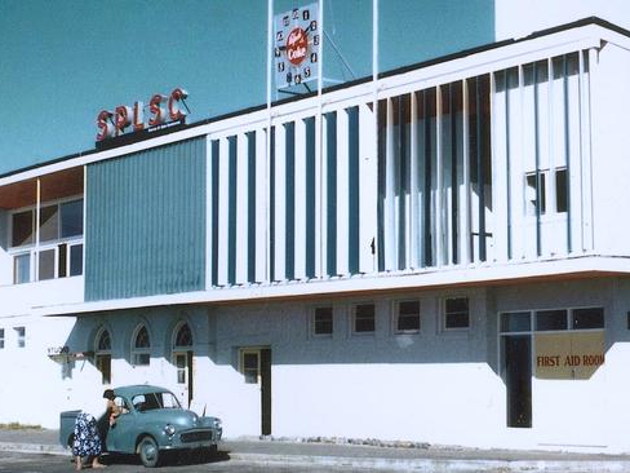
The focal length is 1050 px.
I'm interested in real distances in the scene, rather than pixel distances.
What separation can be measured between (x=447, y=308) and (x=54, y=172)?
15.6 metres

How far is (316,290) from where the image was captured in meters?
24.6

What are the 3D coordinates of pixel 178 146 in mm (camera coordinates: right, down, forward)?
(-3845, -2533, 29673)

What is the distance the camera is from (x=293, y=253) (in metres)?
26.0

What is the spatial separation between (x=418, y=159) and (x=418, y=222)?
1.45 metres

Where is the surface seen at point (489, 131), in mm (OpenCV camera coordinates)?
(3856, -2320, 23288)

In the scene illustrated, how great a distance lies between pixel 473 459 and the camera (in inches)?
774

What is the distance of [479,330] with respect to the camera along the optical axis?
22.7 m

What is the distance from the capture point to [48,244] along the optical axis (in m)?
37.1

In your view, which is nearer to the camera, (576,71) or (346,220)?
(576,71)

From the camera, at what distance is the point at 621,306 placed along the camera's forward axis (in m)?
20.7

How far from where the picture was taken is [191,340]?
29.8 m

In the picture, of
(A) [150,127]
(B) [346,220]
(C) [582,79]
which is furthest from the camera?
(A) [150,127]

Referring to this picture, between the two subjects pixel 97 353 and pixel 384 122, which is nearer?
pixel 384 122

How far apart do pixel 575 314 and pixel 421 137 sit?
5.45 meters

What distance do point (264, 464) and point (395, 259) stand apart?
553cm

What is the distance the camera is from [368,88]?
2459 cm

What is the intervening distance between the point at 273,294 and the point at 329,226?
2.13m

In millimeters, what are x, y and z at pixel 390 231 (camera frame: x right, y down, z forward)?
(1709, -102, 23877)

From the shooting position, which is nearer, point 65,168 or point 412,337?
point 412,337

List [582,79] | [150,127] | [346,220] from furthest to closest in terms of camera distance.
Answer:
1. [150,127]
2. [346,220]
3. [582,79]

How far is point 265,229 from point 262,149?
212cm

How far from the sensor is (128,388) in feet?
73.7
